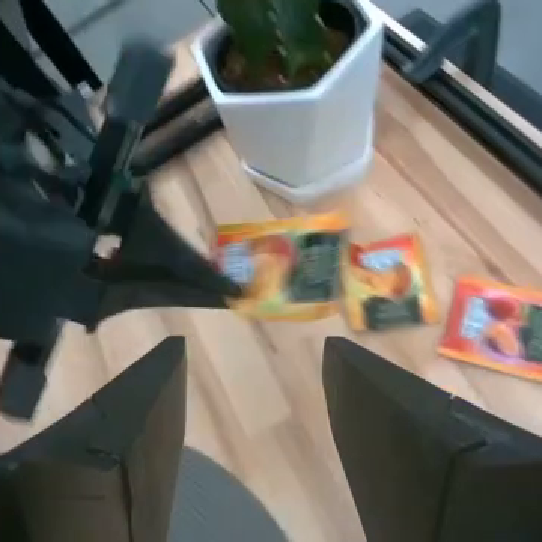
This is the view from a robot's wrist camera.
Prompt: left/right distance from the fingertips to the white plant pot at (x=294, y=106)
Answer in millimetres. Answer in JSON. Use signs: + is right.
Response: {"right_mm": 45}

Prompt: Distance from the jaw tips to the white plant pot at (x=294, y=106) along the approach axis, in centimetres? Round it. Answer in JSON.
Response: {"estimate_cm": 26}

